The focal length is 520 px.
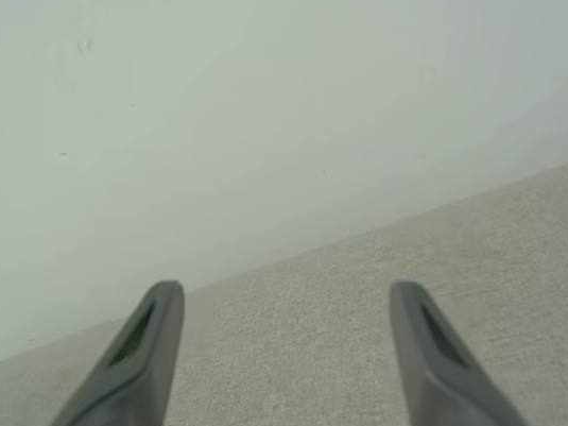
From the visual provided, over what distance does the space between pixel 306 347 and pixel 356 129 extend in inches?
12.26

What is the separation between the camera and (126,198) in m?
0.661

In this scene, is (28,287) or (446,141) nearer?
(446,141)

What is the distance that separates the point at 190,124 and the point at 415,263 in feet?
1.113

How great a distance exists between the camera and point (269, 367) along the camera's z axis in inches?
13.25

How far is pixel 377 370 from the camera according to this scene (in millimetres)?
290

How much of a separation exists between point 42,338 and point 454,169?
656mm

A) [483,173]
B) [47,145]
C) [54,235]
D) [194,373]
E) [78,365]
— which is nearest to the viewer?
[194,373]

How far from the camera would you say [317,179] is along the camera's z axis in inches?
24.16

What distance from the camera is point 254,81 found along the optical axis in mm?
575

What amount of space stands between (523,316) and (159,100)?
45.6 centimetres

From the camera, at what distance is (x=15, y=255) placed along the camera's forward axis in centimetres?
73.0

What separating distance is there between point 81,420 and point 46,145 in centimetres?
63.9

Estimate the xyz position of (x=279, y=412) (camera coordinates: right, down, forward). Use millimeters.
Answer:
(-3, 117, 295)

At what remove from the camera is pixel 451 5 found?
1.707ft

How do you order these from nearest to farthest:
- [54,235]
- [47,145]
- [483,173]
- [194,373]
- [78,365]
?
[194,373] < [78,365] < [483,173] < [47,145] < [54,235]

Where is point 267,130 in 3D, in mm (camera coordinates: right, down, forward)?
(-20, -92, 596)

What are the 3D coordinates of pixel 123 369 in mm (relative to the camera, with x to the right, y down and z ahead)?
(-26, 25, 82)

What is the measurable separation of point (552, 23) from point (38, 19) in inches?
20.76

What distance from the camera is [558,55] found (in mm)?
526

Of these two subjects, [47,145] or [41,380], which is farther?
[47,145]

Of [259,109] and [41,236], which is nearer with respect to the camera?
[259,109]

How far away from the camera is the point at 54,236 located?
704mm
